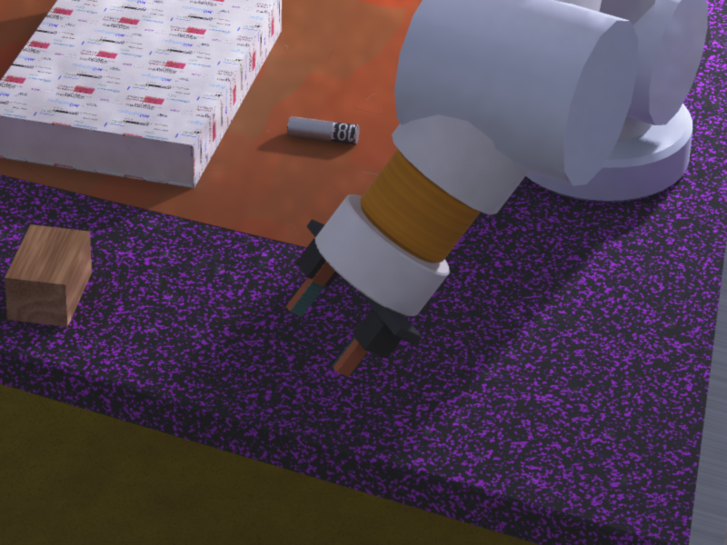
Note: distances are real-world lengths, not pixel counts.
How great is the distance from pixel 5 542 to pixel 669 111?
129.1 cm

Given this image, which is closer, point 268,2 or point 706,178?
point 706,178

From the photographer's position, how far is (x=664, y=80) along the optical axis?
5.969 feet

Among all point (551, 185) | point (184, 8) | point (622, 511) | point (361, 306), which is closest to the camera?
point (622, 511)

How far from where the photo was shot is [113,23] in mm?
1976

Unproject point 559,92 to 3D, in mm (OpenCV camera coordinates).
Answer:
(107, -98, 1459)

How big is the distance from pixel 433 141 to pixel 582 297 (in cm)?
29.6

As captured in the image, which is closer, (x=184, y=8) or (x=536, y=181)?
(x=536, y=181)

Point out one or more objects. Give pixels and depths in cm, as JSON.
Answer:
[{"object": "battery", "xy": [323, 130], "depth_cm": 190.5}]

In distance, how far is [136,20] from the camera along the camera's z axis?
6.496 feet

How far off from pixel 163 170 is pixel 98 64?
0.375 feet

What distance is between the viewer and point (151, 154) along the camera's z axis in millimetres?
1855

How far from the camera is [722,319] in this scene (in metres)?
1.446

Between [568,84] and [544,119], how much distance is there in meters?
0.024

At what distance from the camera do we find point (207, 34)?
6.450 ft

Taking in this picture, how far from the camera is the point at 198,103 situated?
74.22 inches

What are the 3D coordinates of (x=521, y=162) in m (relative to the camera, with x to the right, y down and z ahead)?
(0.088, -0.062, 1.499)

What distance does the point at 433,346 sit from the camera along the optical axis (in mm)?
1714
